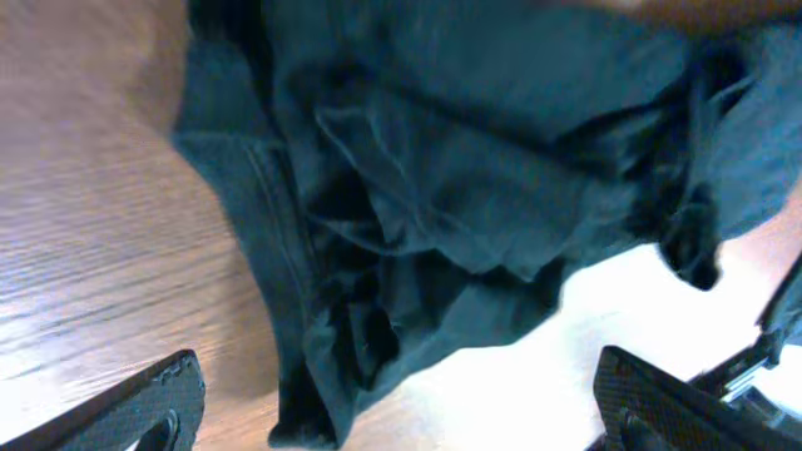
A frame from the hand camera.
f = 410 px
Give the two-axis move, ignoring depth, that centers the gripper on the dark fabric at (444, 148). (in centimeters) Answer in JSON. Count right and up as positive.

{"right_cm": 1.5, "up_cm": 3.5}

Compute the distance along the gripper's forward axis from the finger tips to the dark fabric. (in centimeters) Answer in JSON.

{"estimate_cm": 6.7}

